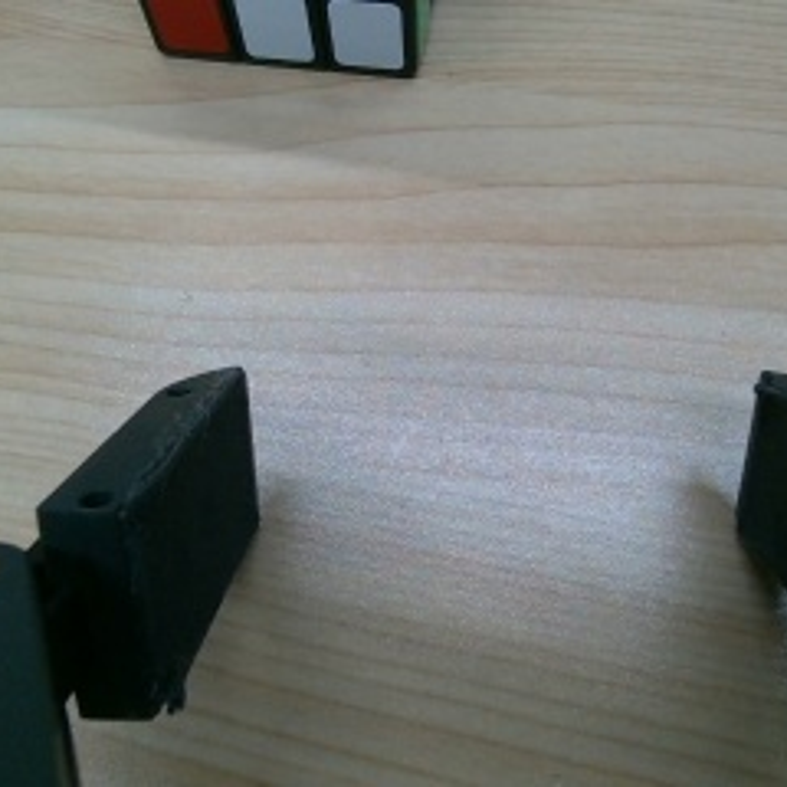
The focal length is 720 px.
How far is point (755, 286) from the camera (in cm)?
12.6
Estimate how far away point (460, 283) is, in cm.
12.5
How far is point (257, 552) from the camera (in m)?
0.10
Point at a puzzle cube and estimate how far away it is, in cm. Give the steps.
Pixel: (362, 37)
Edge pixels: (155, 37), (424, 37)
Span in the image = 424 − 155 = 269 px
Physical span ≈ 5.7 cm
Depth = focal length × physical span ÷ span in the image = 720 × 5.7 ÷ 269 = 15.3 cm
